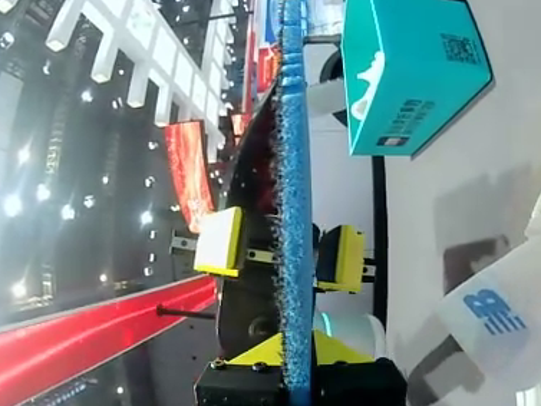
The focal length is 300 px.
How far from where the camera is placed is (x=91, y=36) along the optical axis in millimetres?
4126

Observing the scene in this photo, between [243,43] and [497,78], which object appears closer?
[497,78]

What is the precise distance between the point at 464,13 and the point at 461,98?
0.392 ft

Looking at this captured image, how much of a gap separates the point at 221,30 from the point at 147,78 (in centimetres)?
266.7

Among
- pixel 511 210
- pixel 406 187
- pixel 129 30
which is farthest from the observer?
pixel 129 30

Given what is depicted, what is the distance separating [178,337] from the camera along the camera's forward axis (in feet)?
19.43

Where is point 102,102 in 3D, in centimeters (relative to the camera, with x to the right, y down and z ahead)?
(-309.8, -186.0, 476.9)

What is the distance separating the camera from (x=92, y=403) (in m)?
3.97

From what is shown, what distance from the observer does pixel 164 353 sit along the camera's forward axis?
5.84 meters

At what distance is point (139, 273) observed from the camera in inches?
227.42

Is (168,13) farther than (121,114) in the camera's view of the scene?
Yes

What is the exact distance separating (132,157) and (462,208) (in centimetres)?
616.8

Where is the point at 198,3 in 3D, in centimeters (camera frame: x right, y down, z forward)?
(-198.9, -521.1, 658.4)

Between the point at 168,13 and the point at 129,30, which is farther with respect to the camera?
the point at 168,13

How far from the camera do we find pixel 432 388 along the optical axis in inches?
16.60

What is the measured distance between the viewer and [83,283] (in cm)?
439.9

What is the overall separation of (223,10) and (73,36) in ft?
14.53

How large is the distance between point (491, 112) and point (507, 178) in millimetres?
85

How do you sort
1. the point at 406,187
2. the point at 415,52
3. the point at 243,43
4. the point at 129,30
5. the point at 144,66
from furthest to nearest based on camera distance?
1. the point at 243,43
2. the point at 144,66
3. the point at 129,30
4. the point at 406,187
5. the point at 415,52

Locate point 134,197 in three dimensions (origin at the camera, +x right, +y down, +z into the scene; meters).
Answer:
(-2.745, -0.147, 5.705)

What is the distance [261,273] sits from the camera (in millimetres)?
187

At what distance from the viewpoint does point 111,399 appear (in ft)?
14.47

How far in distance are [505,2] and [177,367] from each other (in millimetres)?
7157
